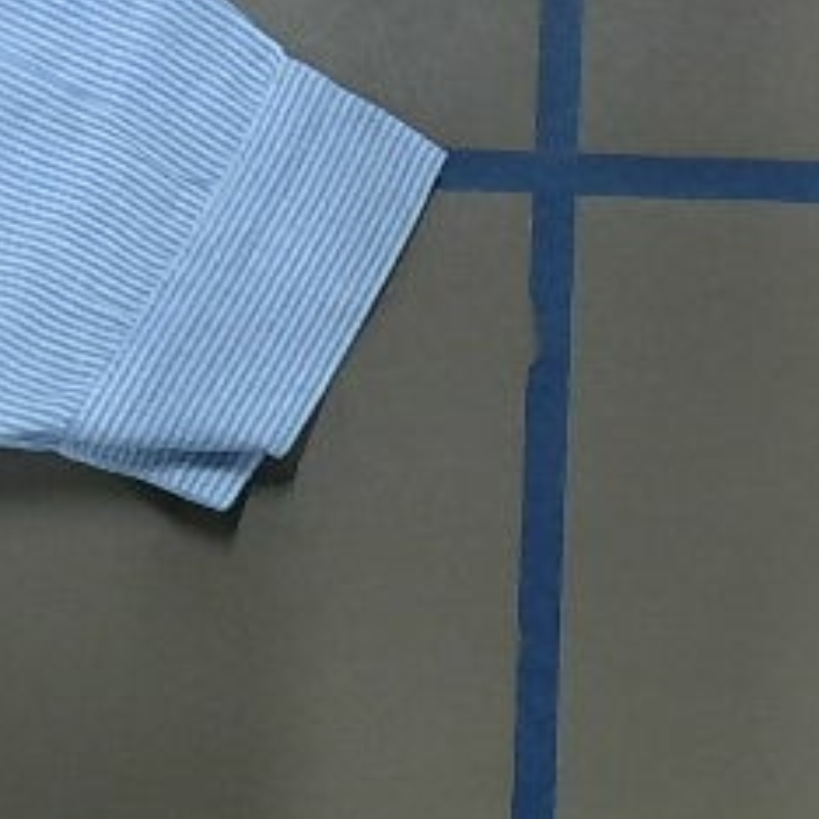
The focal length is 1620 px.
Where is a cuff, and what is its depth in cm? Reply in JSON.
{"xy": [222, 372], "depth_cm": 36.8}
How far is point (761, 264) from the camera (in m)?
0.379
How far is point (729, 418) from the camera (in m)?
0.376
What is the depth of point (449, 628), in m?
0.372
